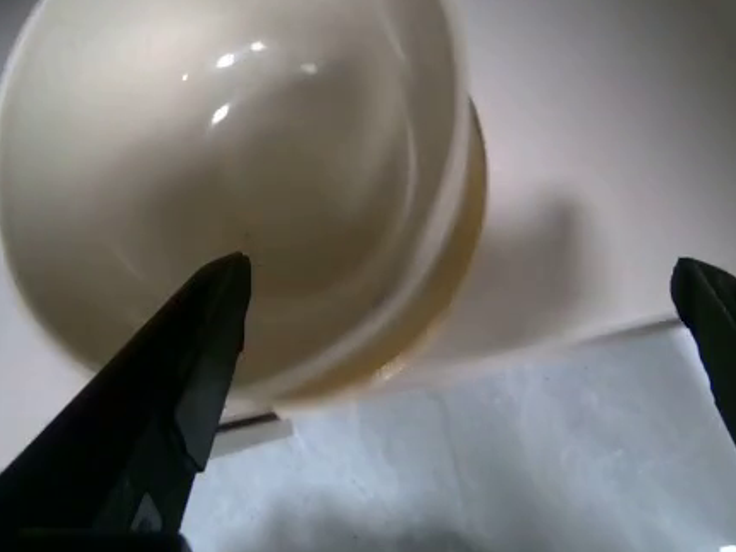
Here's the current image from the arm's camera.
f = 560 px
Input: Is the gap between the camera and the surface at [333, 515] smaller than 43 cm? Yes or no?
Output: no
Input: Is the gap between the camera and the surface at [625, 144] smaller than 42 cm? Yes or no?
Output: yes
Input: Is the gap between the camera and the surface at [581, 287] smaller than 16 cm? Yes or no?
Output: no
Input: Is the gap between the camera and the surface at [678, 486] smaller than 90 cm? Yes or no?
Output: yes
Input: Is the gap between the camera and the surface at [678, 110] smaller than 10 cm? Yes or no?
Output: no
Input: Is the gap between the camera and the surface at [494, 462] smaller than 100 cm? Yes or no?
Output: yes
